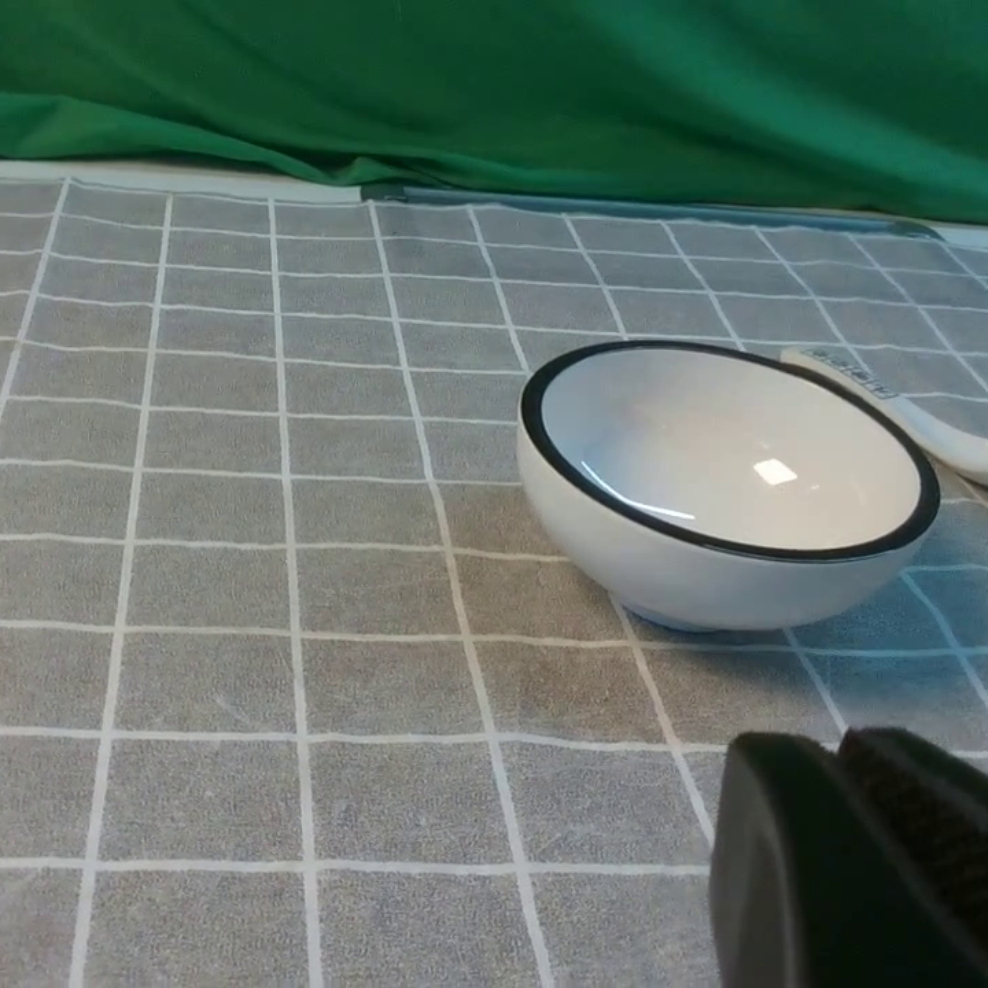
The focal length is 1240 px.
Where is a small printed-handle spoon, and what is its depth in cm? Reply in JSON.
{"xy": [968, 445], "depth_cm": 43.8}
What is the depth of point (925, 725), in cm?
33.3
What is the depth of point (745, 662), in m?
0.346
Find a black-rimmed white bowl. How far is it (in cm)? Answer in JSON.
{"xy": [729, 482], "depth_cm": 37.4}
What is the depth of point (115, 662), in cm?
31.9
